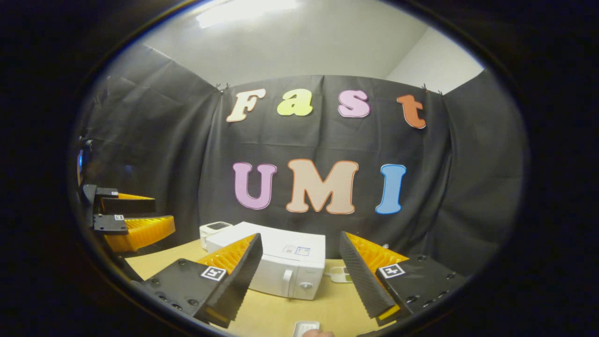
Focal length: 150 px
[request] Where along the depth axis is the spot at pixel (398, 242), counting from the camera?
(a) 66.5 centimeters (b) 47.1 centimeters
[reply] a
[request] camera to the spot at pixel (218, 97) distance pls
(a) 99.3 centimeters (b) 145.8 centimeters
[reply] a
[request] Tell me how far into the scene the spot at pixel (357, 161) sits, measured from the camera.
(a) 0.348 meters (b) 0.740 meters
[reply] b
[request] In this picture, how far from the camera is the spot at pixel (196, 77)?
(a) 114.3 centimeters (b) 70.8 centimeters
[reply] b
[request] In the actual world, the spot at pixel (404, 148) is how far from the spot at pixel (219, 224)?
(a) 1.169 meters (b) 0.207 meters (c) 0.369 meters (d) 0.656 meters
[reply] a
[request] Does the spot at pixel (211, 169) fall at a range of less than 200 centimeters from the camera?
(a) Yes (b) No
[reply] a
